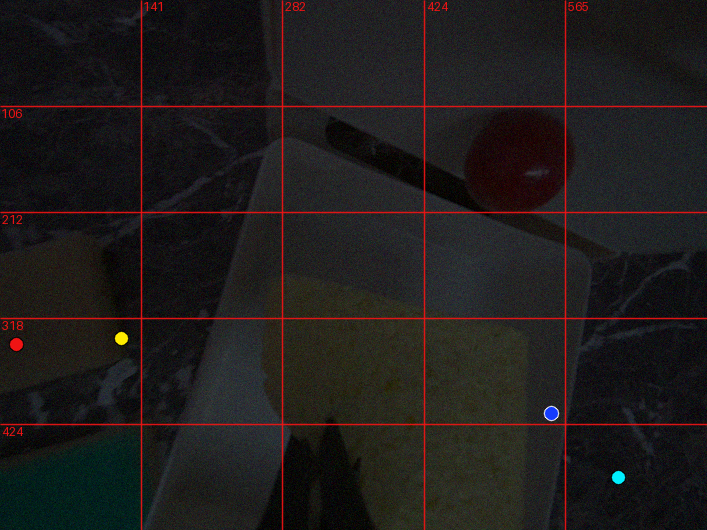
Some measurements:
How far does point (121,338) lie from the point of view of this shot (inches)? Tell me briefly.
It's about 6.6 inches away.
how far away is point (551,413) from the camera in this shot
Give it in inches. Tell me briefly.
Estimated at 7.2 inches.
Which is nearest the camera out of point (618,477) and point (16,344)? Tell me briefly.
The nearer one is point (16,344).
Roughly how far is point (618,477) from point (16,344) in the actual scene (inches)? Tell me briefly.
Around 15.9 inches, point to point.
